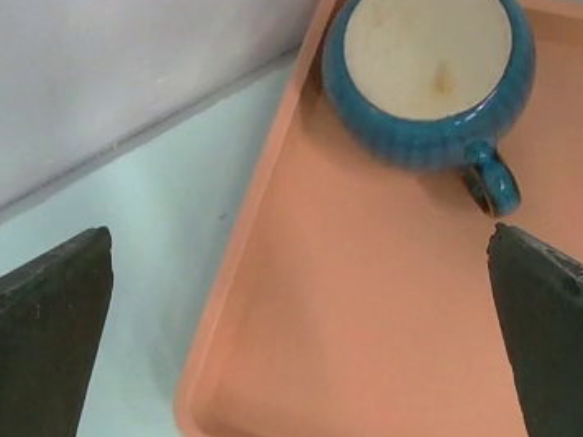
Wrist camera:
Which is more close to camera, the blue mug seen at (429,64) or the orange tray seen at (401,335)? The blue mug, by the look of it.
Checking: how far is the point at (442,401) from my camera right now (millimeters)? Maybe 269 millimeters.
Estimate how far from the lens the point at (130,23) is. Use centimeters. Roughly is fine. It's about 26 centimeters away.
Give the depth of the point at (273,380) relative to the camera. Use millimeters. Depth: 282 millimeters.
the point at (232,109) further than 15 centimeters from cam Yes
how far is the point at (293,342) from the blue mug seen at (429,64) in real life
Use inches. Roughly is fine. Looks like 5 inches.
